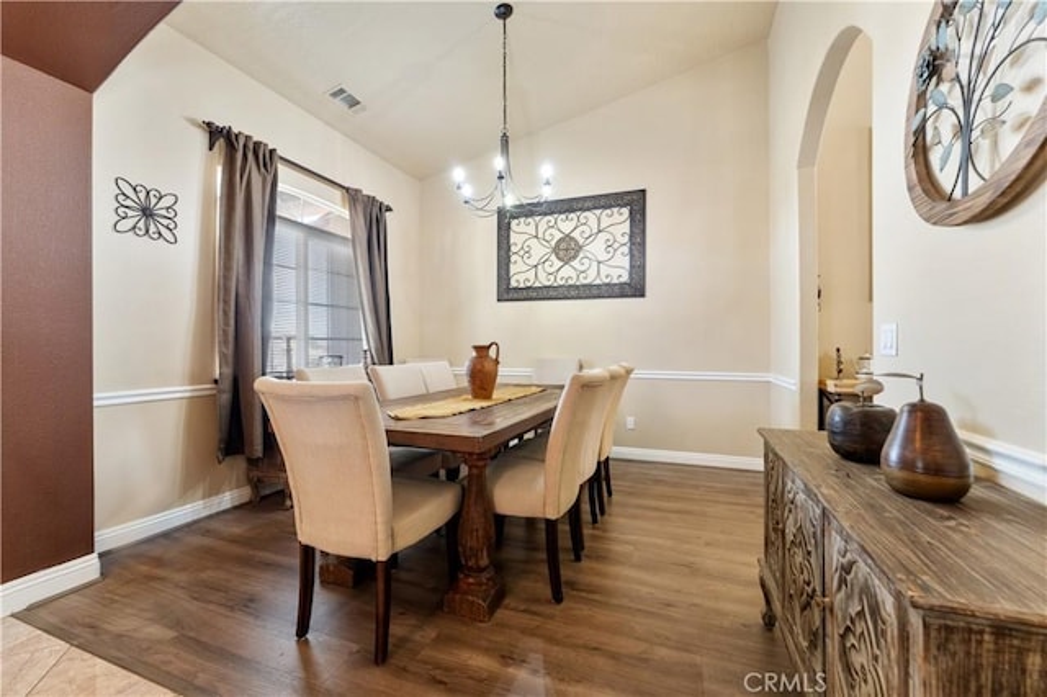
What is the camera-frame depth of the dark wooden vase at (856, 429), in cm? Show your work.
Opposite edges: (825, 424), (893, 424)
True span across the line of sight ≈ 19.4 cm
Span in pixels = 893 − 825 = 68 px
Focal length ≈ 440 px
Depth = focal length × true span / span in pixels = 440 × 19.4 / 68 = 125.5 cm
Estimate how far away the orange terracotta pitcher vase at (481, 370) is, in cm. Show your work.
Opposite edges: (492, 341), (483, 400)
True span across the line of sight ≈ 35.4 cm
Span in pixels = √((492 − 483)² + (400 − 341)²) = 60 px
Depth = focal length × true span / span in pixels = 440 × 35.4 / 60 = 259.6 cm
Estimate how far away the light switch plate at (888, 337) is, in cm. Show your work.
Opposite edges: (888, 323), (888, 356)
True span across the line of sight ≈ 12.3 cm
Span in pixels = 356 − 323 = 33 px
Depth = focal length × true span / span in pixels = 440 × 12.3 / 33 = 164.0 cm
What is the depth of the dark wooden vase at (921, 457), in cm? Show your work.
Opposite edges: (926, 400), (926, 500)
True span across the line of sight ≈ 21.4 cm
Span in pixels = 500 − 400 = 100 px
Depth = focal length × true span / span in pixels = 440 × 21.4 / 100 = 94.2 cm
